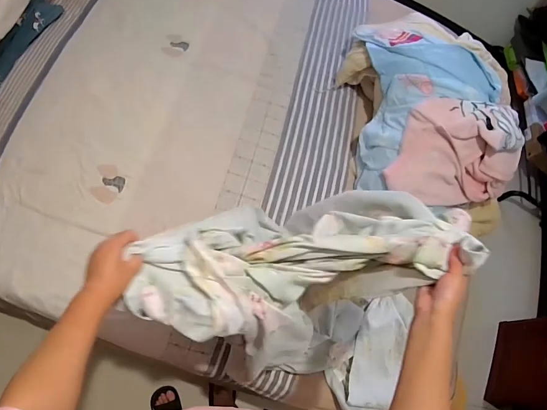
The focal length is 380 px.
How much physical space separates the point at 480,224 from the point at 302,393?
929 millimetres

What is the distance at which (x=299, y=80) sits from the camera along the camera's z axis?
1358mm

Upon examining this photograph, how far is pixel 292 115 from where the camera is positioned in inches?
50.45

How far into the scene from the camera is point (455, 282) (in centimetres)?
48.9

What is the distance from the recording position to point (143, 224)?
1.043 metres

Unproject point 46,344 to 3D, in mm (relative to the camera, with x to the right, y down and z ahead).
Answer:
(-279, 170, 389)

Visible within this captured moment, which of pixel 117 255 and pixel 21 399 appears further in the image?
pixel 117 255

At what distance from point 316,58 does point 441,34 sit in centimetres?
50.5

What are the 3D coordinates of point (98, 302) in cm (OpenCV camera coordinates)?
(-24.1, 13.3, 47.9)

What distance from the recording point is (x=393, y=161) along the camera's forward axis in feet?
3.657

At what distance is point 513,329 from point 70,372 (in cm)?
191.0

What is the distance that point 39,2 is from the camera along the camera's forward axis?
3.749 feet

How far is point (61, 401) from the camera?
13.74 inches

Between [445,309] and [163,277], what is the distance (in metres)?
0.421

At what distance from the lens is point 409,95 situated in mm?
1083

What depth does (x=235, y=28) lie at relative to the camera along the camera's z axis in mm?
1415

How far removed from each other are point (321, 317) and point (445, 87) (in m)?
0.774

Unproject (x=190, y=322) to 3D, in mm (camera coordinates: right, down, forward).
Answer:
(-124, 177, 548)

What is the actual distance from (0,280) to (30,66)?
0.804 metres
